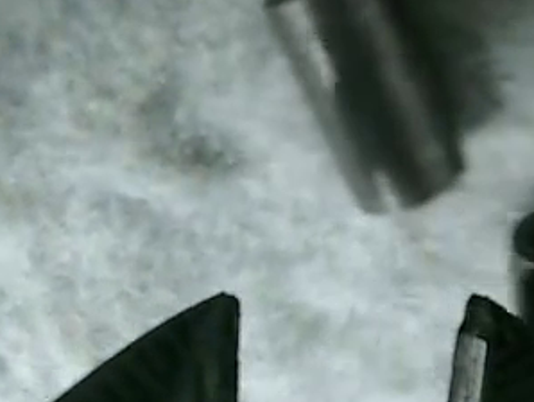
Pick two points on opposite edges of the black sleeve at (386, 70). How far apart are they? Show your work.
Real size ~ 1.8 cm
Endpoints: (311, 107), (429, 50)
Size in the image = sqrt((429 - 311)**2 + (107 - 50)**2) = 131 px
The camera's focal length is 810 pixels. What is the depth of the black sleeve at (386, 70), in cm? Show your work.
Distance = focal length * real size / size in the image = 810 * 1.8 / 131 = 11.1 cm
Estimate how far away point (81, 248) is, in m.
0.15
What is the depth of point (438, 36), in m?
0.12
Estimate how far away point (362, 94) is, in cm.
10.9
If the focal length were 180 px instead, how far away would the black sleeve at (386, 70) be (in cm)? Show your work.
Distance = focal length * real size / size in the image = 180 * 1.8 / 131 = 2.5 cm
